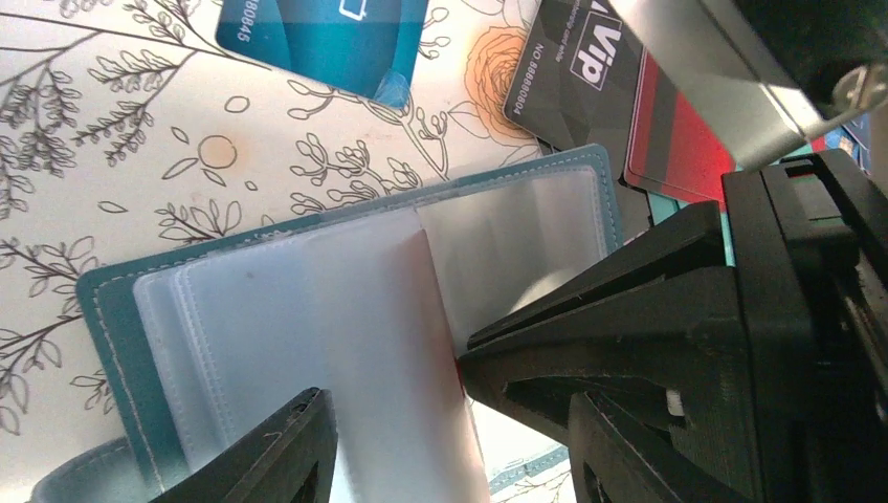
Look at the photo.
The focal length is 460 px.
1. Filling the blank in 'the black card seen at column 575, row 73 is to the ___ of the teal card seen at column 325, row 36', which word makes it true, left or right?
Right.
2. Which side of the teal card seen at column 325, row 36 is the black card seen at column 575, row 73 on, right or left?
Right.
